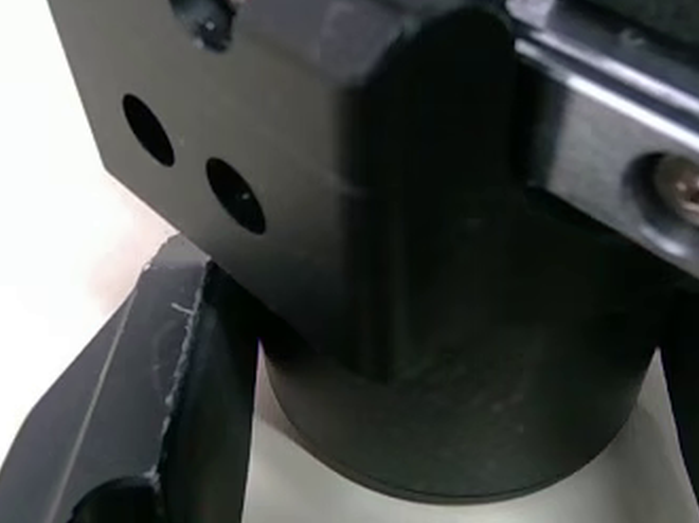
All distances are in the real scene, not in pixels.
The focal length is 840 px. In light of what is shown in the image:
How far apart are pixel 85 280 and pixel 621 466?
7.1 cm

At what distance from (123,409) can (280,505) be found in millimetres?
37

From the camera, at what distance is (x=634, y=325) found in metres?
0.07

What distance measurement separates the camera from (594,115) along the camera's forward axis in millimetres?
49

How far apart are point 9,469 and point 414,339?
0.03m

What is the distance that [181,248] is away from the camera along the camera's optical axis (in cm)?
7.8

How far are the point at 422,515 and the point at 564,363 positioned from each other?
2.9cm

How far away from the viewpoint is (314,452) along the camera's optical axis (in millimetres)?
92

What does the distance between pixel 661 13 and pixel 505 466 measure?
49 millimetres

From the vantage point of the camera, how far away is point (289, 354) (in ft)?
0.27

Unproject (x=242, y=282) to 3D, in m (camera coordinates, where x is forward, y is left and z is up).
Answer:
(0.066, 0.008, -0.001)

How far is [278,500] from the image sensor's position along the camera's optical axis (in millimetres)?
95

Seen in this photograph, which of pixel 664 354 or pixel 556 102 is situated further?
pixel 664 354

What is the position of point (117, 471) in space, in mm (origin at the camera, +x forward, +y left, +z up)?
(60, 16, -14)

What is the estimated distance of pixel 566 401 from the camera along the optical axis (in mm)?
77

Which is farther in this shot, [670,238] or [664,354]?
[664,354]

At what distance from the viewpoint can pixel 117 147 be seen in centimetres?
6.7

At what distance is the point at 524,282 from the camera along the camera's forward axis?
0.198 ft

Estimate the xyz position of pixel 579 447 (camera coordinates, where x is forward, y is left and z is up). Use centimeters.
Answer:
(8.8, -2.4, -1.9)
